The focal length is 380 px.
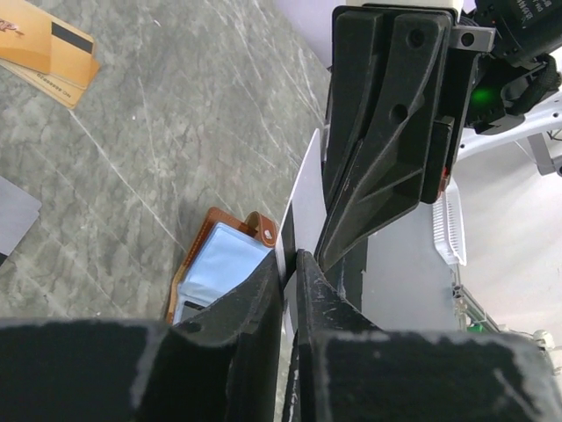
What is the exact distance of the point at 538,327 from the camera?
6.847 feet

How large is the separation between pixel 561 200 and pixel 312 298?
58.40 inches

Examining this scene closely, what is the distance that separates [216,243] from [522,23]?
0.264 meters

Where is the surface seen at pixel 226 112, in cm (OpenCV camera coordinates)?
(-6.3, -11.5, 45.0)

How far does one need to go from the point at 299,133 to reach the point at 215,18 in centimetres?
18.5

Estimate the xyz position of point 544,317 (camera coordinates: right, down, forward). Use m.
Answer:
(1.537, 0.622, 2.087)

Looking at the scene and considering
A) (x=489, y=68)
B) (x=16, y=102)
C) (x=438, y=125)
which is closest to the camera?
(x=438, y=125)

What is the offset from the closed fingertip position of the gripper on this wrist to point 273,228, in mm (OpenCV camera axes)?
(-11, -2, 215)

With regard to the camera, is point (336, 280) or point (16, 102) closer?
point (16, 102)

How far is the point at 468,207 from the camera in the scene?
131.4 cm

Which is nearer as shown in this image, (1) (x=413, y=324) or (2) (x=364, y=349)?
(2) (x=364, y=349)

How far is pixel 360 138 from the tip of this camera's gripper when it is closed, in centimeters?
7.2

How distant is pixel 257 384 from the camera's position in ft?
0.230

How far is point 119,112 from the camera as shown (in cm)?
34.2

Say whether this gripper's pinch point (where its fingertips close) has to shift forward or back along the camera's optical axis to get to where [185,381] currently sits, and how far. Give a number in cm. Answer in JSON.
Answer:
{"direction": "back", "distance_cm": 10.9}

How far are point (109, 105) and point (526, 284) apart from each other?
203.8cm

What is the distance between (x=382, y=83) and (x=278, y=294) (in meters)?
0.120

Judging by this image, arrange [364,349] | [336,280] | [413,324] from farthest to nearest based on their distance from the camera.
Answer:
[413,324], [336,280], [364,349]

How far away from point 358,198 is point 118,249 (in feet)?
0.680

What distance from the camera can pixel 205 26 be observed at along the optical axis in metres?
0.470

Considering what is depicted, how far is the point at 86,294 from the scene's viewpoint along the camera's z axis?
27.5 cm

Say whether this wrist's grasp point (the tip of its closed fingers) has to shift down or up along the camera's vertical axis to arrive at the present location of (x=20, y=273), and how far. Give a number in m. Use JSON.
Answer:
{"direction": "down", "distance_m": 0.022}

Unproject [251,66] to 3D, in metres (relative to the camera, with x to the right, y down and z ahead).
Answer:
(-0.039, -0.197, 0.520)

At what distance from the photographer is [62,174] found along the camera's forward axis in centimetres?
28.9

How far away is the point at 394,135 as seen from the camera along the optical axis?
0.174 metres

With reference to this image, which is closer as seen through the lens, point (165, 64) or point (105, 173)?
point (105, 173)

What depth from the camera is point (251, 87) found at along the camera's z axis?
504 mm
